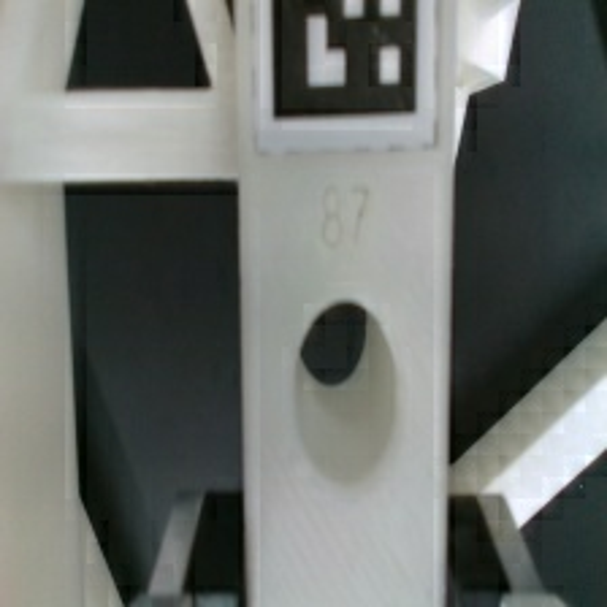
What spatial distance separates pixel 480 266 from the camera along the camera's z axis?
24.4 cm

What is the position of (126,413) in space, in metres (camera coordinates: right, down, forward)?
(-0.110, 0.039, 0.260)

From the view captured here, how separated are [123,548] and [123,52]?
168mm

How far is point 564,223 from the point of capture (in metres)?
0.239

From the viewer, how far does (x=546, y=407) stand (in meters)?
0.232

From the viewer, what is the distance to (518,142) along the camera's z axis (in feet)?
0.775

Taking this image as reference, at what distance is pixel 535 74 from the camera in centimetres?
23.3

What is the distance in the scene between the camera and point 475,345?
248mm

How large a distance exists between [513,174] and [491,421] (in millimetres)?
80

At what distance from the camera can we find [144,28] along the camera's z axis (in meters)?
0.238

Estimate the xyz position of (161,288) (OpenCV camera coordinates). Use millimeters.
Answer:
(-86, -3, 252)

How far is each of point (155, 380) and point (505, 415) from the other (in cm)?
20.7

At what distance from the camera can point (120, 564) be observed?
0.885 ft

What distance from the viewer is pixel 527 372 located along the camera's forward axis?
0.248 meters

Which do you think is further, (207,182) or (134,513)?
(134,513)

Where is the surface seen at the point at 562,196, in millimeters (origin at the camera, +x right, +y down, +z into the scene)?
(141, -32, 238)

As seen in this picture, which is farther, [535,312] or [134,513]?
[134,513]

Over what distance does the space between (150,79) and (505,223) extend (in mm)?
204

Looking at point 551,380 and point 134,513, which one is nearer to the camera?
point 551,380

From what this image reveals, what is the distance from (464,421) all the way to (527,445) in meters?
0.035

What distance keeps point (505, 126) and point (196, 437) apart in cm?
20.4
